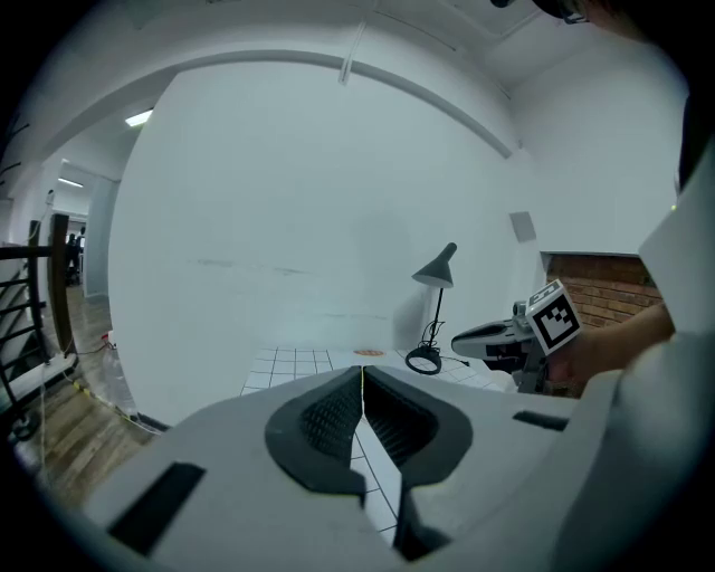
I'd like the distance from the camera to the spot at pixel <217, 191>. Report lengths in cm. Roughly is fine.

About 48 cm

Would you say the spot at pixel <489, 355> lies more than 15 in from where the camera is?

No

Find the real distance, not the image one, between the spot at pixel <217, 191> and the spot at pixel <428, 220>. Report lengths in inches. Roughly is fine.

About 35 in

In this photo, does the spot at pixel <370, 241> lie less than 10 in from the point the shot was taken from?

No

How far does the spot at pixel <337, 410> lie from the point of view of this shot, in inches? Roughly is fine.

About 3 in

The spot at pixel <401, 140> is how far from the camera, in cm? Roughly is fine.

About 64 cm

